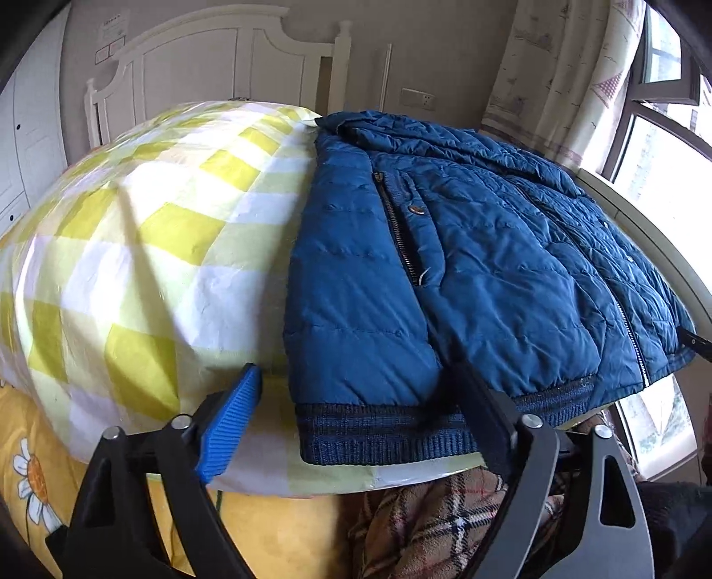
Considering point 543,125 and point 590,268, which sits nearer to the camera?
point 590,268

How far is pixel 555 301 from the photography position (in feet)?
0.448

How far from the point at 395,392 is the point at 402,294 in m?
0.050

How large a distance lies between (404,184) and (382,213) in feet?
0.243

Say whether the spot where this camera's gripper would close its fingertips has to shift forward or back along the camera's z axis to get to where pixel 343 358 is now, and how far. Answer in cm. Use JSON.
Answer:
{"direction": "back", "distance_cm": 2.3}

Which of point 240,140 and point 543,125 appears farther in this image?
point 543,125

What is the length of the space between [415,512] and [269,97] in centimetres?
142.9

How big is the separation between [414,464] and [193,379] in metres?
0.118

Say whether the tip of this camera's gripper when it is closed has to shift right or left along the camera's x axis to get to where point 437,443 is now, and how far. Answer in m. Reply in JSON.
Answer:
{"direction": "right", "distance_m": 0.033}

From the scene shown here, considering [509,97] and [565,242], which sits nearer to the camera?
[565,242]

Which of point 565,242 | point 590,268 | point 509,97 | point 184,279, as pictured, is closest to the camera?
point 184,279

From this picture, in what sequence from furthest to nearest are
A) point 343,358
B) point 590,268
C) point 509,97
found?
point 509,97 > point 590,268 > point 343,358

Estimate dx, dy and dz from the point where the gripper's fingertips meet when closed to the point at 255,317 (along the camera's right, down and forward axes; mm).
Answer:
(-53, -23, 6)

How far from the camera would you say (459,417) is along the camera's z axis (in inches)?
4.02

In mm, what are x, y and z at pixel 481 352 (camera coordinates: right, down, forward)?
(56, 26, 115)

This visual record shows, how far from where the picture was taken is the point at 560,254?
184 mm

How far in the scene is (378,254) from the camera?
15.3 centimetres

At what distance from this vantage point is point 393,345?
0.114 meters

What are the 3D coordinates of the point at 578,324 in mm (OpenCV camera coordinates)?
(139, 18, 131)

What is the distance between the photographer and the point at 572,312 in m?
0.134

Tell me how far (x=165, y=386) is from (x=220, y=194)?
166 mm

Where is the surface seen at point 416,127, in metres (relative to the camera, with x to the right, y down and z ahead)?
(0.084, -0.242, 0.339)

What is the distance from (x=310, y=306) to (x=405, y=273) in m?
0.058

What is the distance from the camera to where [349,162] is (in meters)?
0.269

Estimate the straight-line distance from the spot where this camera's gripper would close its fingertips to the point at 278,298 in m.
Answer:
0.058

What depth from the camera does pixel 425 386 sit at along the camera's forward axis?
0.105m

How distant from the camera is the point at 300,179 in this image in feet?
0.877
